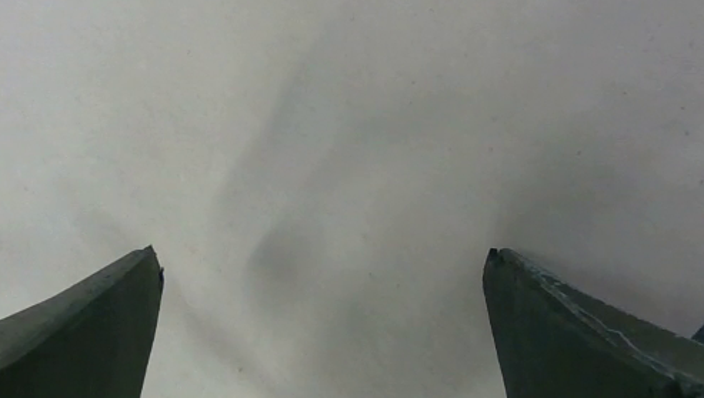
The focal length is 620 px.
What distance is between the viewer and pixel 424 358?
0.16 meters

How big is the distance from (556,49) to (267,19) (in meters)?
0.08

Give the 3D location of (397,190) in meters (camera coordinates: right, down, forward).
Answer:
(0.012, -0.002, 0.161)

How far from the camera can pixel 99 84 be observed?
192 millimetres

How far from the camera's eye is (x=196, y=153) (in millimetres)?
181

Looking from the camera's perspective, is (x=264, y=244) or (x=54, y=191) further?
(x=54, y=191)

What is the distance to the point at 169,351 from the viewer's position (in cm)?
19.0

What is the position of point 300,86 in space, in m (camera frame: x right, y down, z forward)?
(-0.014, -0.031, 0.168)

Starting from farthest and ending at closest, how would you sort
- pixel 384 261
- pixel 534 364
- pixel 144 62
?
pixel 144 62, pixel 384 261, pixel 534 364

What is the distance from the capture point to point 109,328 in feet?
0.37

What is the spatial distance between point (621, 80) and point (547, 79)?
16 millimetres

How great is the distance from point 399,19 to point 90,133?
0.348 feet

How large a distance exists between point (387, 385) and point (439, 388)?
0.55 inches

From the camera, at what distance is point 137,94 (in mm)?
187

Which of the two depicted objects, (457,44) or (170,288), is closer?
(457,44)

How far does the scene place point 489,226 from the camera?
0.15 metres

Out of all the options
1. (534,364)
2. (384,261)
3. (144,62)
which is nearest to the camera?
(534,364)

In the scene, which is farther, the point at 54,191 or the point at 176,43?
the point at 54,191

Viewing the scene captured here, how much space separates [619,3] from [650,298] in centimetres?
6.7

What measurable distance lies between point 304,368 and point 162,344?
1.93 inches

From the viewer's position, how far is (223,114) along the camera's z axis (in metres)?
0.18

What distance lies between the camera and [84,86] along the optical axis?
0.19 meters

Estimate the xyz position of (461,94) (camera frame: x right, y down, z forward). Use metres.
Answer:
(0.027, -0.026, 0.154)
